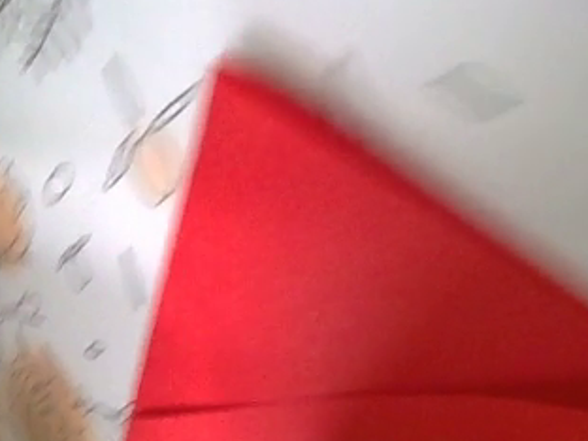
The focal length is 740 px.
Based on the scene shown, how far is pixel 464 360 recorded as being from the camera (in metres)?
0.071

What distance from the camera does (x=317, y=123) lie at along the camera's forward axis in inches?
3.16

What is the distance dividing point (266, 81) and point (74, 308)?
5.9 cm

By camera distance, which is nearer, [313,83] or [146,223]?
[313,83]

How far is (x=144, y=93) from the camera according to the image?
10.0 centimetres

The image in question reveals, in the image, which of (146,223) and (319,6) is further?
(146,223)

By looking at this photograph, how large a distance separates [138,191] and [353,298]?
4.0cm

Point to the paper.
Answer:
[323, 328]

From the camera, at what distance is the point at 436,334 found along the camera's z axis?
7.2 centimetres

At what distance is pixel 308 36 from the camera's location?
7.9cm

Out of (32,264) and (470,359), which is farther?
(32,264)

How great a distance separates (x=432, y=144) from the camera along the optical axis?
71 mm

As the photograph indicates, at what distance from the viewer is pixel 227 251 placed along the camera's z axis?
0.090m

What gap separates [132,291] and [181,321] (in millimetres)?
15

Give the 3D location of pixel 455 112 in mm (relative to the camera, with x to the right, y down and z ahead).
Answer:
(15, -10, 69)

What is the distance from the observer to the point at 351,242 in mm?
77

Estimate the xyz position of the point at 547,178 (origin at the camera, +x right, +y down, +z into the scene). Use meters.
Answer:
(0.022, -0.004, 0.064)
